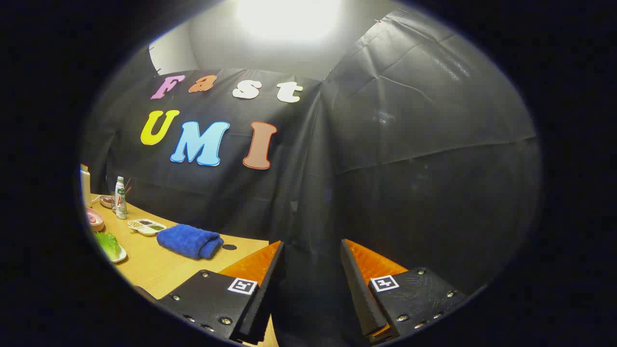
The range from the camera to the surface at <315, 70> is 66.1 cm.
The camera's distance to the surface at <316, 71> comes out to 66.4 cm.
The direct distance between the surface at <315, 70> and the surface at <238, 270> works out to 95.4 cm.
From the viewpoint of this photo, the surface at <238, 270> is 7.3 cm away.
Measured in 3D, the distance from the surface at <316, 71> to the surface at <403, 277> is 95.3 cm.
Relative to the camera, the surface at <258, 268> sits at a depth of 8.0 cm.
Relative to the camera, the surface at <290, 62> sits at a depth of 64.9 cm.
